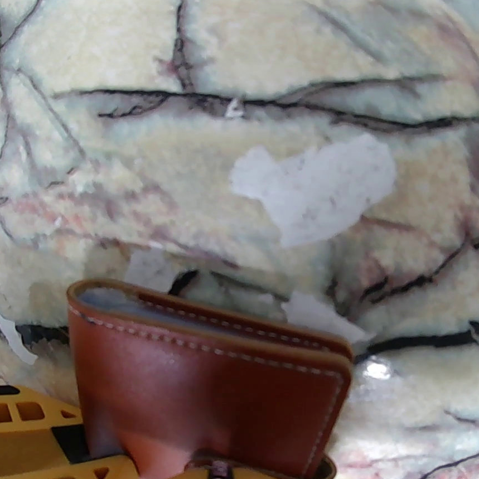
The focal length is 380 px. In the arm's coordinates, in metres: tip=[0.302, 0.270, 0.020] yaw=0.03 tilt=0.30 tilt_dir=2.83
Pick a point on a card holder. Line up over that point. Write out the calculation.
Card holder: pixel (177, 377)
Where the gripper would land: (232, 450)
Gap right in the image ≈ -0.014 m
Gap up in the image ≈ 0.022 m
Image right, in the arm's axes = (cos(yaw), sin(yaw)) = (cos(0.03), sin(0.03)) = (1.000, 0.030)
Image up, in the arm's axes = (-sin(yaw), cos(yaw)) = (-0.030, 1.000)
Move = gap right · image right + gap up · image up = -0.014 · (1.000, 0.030) + 0.022 · (-0.030, 1.000) = (-0.015, 0.022) m
Target = tip + move = (0.302, 0.270) + (-0.015, 0.022) = (0.287, 0.292) m
Length of the move = √((-0.015)² + 0.022²) = 0.027 m
Lined up before the move (within 0.02 m)? 0.027 ≥ 0.02, so no
